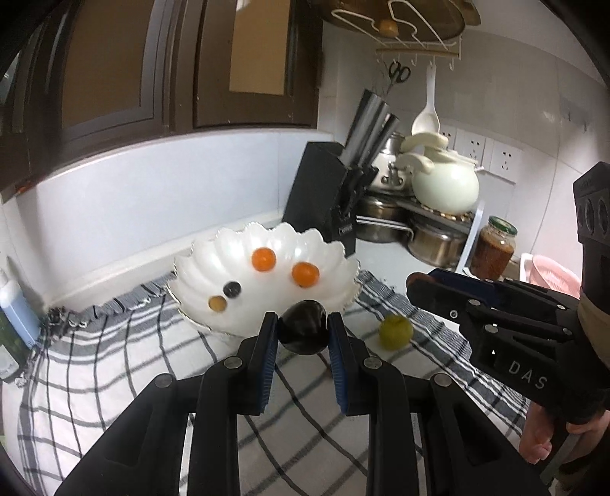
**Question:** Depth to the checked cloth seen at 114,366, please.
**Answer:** approx. 8.7 in

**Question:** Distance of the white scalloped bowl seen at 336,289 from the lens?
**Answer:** approx. 14.3 in

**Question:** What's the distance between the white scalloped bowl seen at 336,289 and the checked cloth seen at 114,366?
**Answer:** approx. 14.1 in

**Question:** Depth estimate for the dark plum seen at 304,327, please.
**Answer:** approx. 4.4 in

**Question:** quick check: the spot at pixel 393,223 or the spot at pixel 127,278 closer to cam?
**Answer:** the spot at pixel 127,278

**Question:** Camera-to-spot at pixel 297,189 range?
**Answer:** approx. 18.1 in

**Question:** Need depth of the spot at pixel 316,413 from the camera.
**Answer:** approx. 8.5 in

